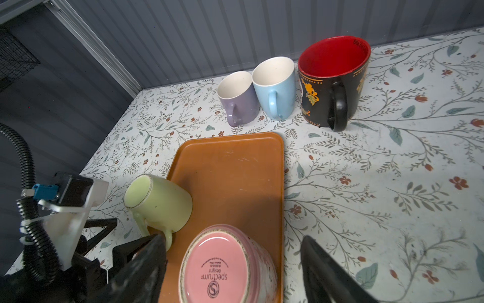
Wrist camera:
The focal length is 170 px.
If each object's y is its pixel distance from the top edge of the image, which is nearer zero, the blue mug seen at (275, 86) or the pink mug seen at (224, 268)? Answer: the blue mug
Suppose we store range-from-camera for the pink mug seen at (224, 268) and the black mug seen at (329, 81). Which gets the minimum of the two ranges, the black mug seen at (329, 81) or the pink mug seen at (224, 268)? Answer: the pink mug
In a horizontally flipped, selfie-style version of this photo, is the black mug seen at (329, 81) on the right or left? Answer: left
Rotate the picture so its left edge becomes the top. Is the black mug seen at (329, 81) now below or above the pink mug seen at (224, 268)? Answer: below
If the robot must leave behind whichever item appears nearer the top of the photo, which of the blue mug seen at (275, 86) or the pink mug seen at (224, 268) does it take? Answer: the pink mug
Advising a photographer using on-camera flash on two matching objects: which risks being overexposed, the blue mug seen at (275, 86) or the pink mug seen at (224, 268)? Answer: the pink mug
